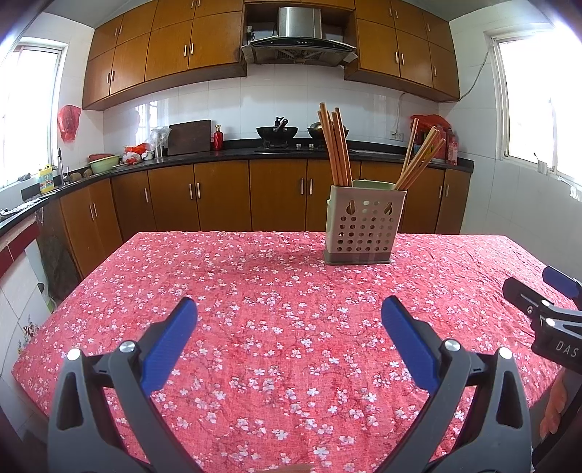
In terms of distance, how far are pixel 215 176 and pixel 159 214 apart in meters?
0.54

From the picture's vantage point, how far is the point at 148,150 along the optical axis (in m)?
1.70

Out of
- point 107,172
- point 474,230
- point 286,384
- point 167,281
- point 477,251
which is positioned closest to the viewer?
point 286,384

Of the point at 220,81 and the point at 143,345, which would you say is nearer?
the point at 143,345

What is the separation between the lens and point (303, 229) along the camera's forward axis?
1.61 metres

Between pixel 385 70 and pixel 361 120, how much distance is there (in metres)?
0.58

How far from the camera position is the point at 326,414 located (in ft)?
0.51

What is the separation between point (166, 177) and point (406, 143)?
2200 millimetres

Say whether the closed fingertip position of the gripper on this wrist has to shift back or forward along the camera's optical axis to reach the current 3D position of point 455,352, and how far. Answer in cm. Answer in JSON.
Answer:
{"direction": "back", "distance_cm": 7.3}

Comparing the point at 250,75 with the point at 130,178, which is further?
the point at 250,75

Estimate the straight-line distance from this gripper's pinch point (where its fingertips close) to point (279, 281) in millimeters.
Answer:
225

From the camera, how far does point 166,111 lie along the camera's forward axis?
5.363ft

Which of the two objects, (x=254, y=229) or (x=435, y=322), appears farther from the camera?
(x=254, y=229)

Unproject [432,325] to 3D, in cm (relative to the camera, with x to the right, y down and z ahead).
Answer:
(19.7, 12.1, 24.6)

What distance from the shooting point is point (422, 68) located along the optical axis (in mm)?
1283

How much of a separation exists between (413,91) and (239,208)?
198.4 cm

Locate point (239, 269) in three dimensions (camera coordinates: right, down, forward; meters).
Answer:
(-0.089, 0.056, 0.381)

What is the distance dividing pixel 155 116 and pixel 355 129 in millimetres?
1934

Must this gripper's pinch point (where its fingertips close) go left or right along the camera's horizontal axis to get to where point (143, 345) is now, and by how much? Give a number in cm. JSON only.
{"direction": "left", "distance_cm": 5.7}

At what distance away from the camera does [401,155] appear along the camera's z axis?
179.2cm

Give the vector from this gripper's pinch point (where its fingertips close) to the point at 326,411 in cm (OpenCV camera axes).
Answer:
(3.4, 12.4, 2.6)

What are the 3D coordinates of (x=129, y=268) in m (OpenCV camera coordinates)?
(-0.317, 0.061, 0.356)

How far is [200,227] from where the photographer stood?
1532mm

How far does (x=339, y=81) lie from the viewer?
5.440 ft

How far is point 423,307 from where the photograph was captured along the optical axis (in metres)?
0.28

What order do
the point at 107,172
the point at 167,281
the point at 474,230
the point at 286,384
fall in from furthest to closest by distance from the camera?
the point at 474,230 > the point at 107,172 > the point at 167,281 > the point at 286,384

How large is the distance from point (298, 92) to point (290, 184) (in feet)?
3.16
